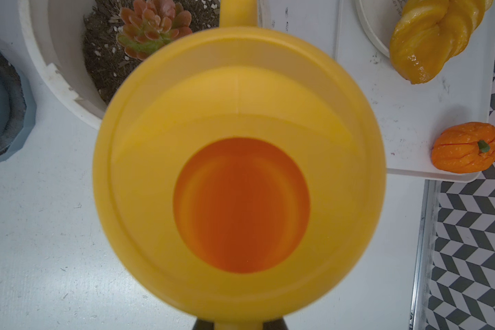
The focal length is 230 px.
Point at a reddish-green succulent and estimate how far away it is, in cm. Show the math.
Pixel: (153, 25)
Opposite edges: (118, 41), (182, 5)
Size in pixels = sqrt((182 - 118)**2 + (41 - 5)**2) = 73 px
True size ~ 6.4 cm
Depth = focal length * true size / size in pixels = 230 * 6.4 / 73 = 20.2 cm
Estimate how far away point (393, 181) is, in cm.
37.5
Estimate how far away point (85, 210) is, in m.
0.29
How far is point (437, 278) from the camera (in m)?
0.41
